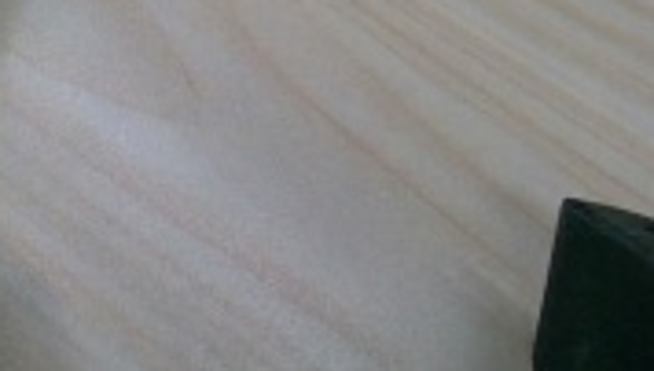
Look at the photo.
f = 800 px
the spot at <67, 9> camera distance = 0.13 metres
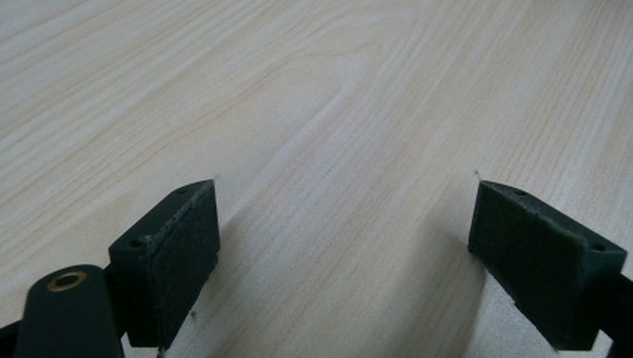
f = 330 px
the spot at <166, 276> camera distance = 0.06 metres
